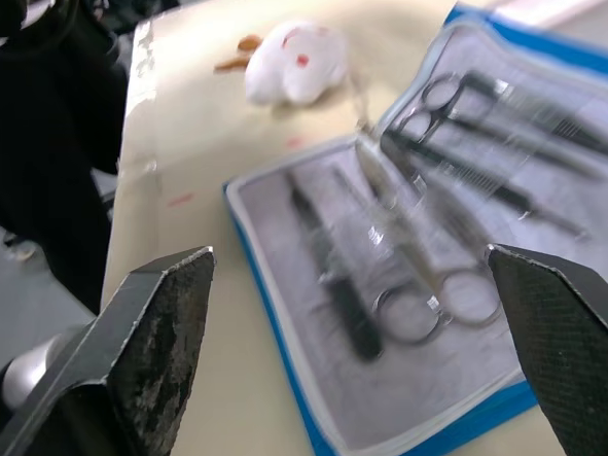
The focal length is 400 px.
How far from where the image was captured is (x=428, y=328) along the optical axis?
0.500 ft

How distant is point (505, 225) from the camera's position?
0.17 metres

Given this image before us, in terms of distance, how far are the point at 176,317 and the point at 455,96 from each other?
0.18 m

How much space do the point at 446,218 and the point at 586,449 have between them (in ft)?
0.41

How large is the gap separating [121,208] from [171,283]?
24.0cm

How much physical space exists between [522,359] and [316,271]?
0.364 ft

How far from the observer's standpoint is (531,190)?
16.3cm

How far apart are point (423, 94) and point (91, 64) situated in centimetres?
70.1

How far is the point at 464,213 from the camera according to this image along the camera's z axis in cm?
17.9

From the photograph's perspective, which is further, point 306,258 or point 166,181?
point 166,181

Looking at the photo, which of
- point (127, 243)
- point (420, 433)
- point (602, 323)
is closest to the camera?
point (602, 323)

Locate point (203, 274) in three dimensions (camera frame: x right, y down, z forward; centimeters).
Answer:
(-2.2, 1.0, 9.0)

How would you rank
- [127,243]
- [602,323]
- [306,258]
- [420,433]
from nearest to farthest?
[602,323]
[420,433]
[306,258]
[127,243]

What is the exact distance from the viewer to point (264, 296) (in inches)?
7.30

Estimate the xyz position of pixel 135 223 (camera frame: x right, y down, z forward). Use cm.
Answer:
(-11.3, -0.3, 26.9)

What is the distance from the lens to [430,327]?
15.2 centimetres

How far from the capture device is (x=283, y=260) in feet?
0.64

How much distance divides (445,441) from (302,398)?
0.05 metres

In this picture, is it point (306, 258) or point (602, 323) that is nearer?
point (602, 323)

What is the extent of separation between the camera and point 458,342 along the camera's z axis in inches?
5.72

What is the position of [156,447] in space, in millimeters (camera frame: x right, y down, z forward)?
(-24, 36, 65)

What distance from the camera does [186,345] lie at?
7.7 centimetres

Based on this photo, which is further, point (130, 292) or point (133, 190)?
point (133, 190)
